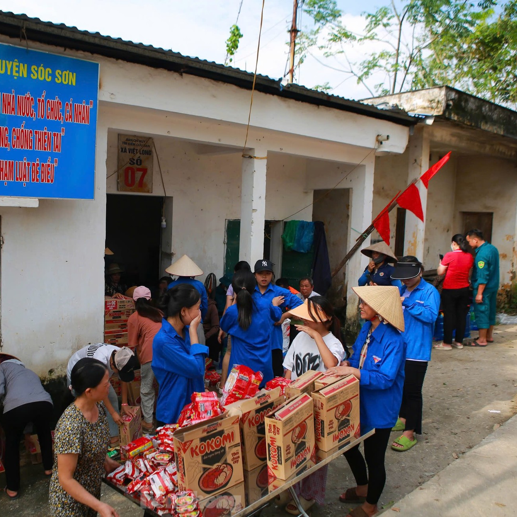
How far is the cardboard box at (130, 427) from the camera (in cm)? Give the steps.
Endpoints: (125, 405), (125, 445)
True size ~ 33.2 cm
Size in pixels = 445 - 405 = 40 px
Focal length ~ 510 px
Distance from the camera = focal length * true size / size in pixels = 510 * 33.2 / 40 = 423.3 cm
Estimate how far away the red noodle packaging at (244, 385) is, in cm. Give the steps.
Endpoints: (242, 364), (225, 405)
True size ~ 30.6 cm
Size in pixels = sqrt((242 - 225)**2 + (405 - 364)**2) = 44 px
Distance from the camera = focal length * true size / size in pixels = 510 * 30.6 / 44 = 354.7 cm
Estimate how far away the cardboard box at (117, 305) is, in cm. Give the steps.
Endpoints: (104, 306), (134, 307)
True size ~ 36.3 cm
Size in pixels = sqrt((134 - 104)**2 + (307 - 306)**2) = 30 px
Distance from the camera = focal length * true size / size in pixels = 510 * 36.3 / 30 = 617.1 cm
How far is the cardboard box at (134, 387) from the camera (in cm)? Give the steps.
Endpoints: (135, 370), (135, 405)
True size ~ 39.6 cm
Size in pixels = 405 - 370 = 35 px
Distance from the camera = focal length * true size / size in pixels = 510 * 39.6 / 35 = 577.0 cm
